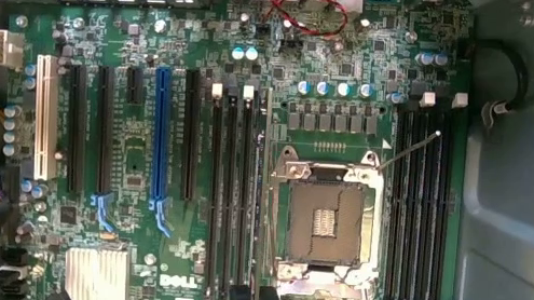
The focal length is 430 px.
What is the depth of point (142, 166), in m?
0.30
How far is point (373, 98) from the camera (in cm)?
29.0
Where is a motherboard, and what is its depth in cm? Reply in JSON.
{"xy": [202, 152], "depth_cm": 30.0}
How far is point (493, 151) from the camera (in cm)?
26.0
